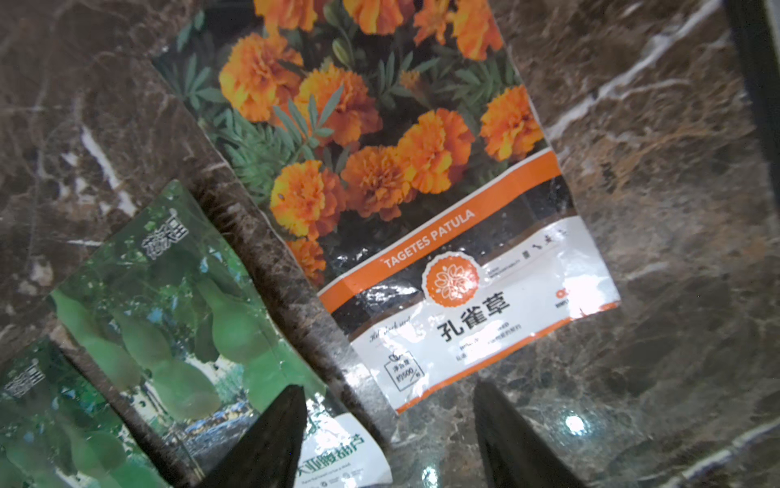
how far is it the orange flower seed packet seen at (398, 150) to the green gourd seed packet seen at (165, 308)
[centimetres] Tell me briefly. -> ~13.4cm
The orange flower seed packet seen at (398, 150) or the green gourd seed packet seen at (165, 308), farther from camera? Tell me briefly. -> The green gourd seed packet, I'd say.
